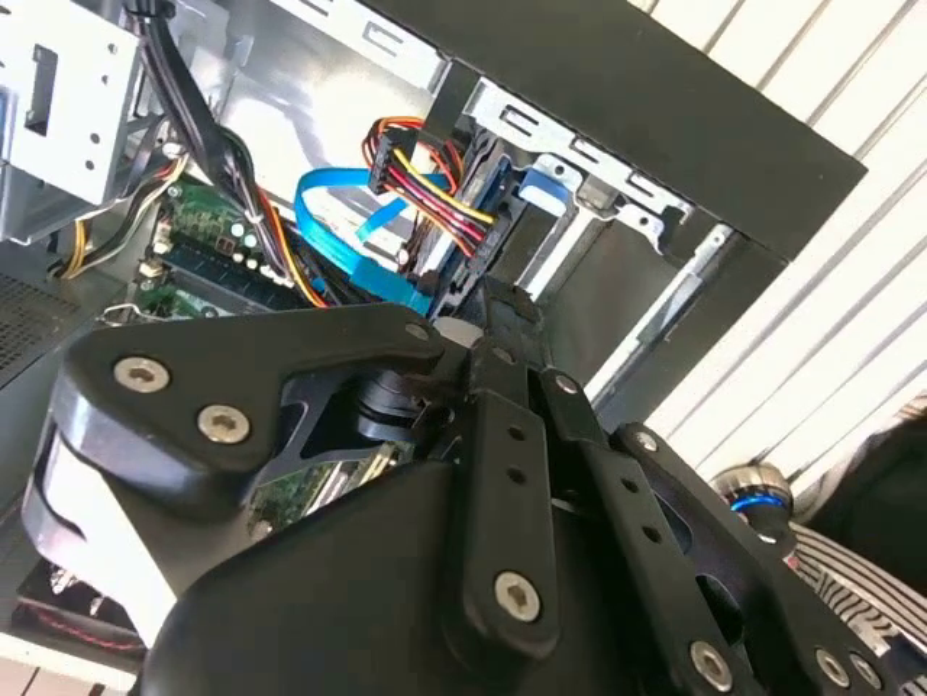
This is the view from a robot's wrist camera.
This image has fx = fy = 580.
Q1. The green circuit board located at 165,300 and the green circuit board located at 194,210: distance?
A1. My estimate is 7.0 centimetres.

